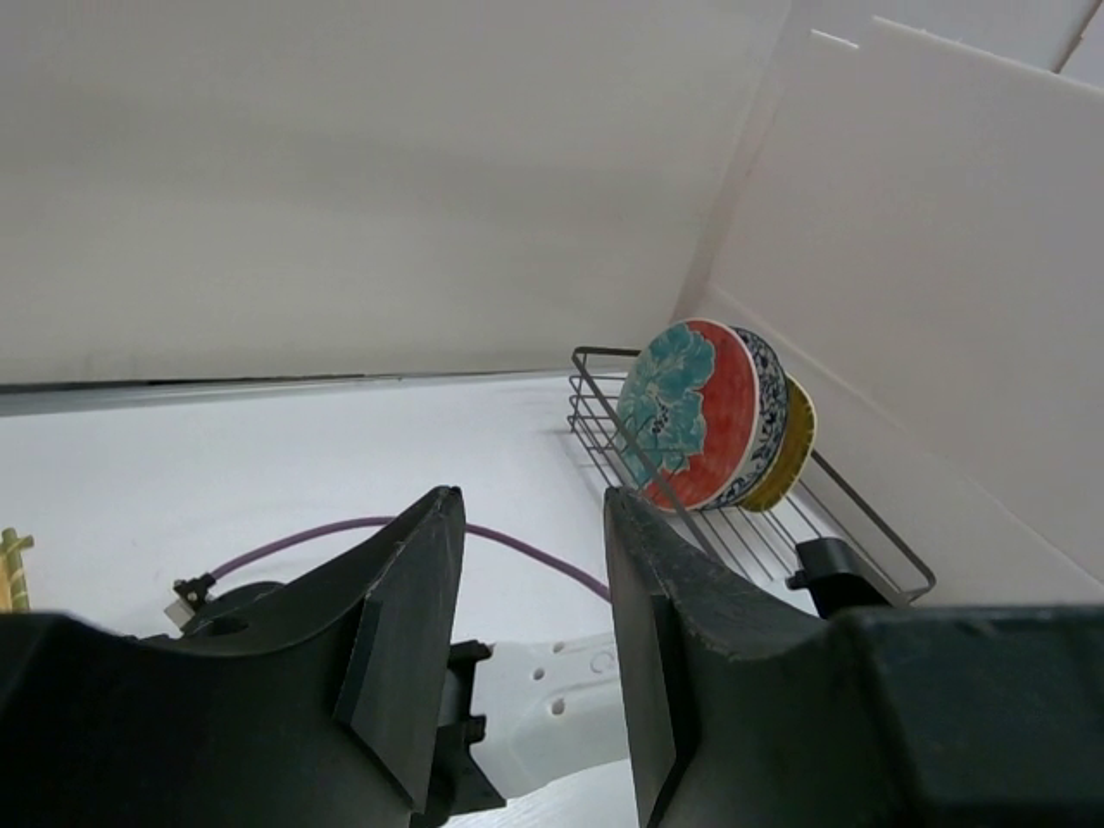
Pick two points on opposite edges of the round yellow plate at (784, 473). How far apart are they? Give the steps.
Real span ≈ 14.0 cm
Opposite edges: (762, 511), (806, 395)
Span in pixels = √((806 − 762)² + (511 − 395)²) = 124 px
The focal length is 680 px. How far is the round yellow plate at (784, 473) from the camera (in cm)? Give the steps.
Depth = focal length × real span / span in pixels = 680 × 14.0 / 124 = 76.8 cm
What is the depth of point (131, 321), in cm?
65.6
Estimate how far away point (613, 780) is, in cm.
50.6
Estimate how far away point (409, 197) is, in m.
0.736
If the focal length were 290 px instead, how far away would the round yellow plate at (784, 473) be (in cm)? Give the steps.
Depth = focal length × real span / span in pixels = 290 × 14.0 / 124 = 32.7 cm
